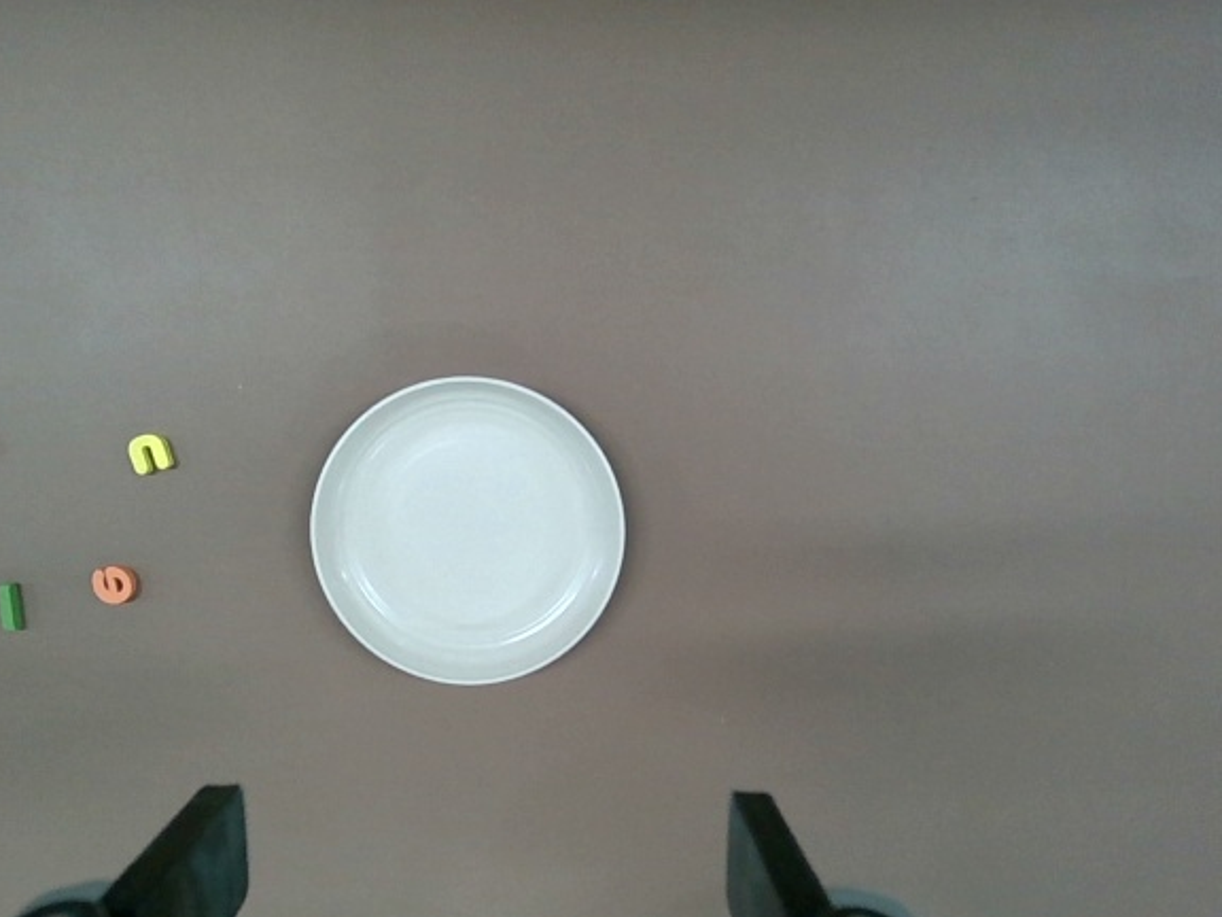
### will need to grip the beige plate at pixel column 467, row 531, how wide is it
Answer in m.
0.200

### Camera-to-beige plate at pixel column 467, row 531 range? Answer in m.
0.541

